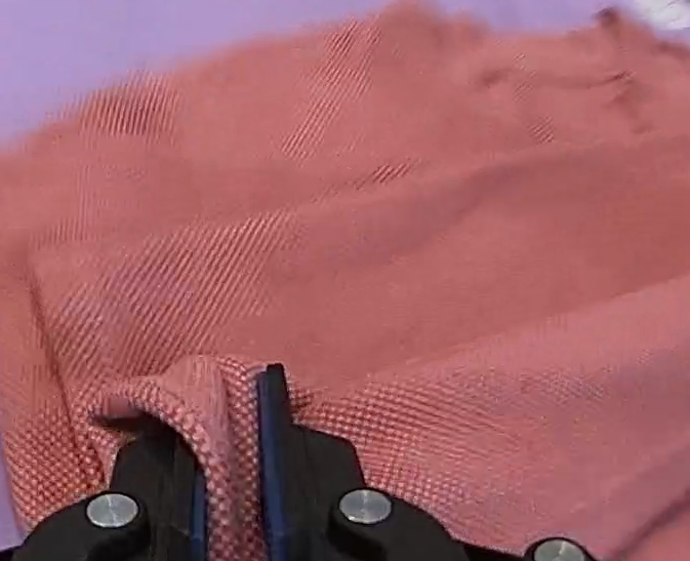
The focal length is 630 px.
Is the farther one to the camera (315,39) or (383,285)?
(315,39)

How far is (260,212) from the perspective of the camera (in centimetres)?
15.9

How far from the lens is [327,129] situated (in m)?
0.184

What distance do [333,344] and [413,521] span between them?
69 mm

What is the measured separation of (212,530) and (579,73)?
22.7cm

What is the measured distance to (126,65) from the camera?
0.193 metres

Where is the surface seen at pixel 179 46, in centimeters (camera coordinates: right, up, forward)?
(-5.6, 8.2, 20.5)

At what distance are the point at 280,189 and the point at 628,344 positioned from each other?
0.101 metres

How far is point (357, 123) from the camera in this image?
0.189 meters

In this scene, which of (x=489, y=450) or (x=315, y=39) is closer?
(x=489, y=450)

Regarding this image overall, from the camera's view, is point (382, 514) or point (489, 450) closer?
point (382, 514)

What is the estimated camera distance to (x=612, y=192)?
20.5 cm

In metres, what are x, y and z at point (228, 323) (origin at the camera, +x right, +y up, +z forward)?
(-0.026, -0.010, 0.139)

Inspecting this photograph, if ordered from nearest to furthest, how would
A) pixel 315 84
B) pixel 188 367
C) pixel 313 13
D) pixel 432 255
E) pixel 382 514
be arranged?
pixel 382 514, pixel 188 367, pixel 432 255, pixel 315 84, pixel 313 13

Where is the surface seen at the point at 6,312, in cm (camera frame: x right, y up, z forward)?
(-7.3, -0.8, 12.4)

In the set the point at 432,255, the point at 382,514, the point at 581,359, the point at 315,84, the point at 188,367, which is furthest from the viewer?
the point at 315,84

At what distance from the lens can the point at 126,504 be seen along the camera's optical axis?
0.080m

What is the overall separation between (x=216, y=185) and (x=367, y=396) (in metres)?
0.069

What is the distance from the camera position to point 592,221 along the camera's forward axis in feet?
0.641

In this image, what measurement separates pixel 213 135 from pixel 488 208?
0.272ft

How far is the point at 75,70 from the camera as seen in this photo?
0.609 feet

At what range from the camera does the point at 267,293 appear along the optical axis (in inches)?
5.83

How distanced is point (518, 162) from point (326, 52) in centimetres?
7.3
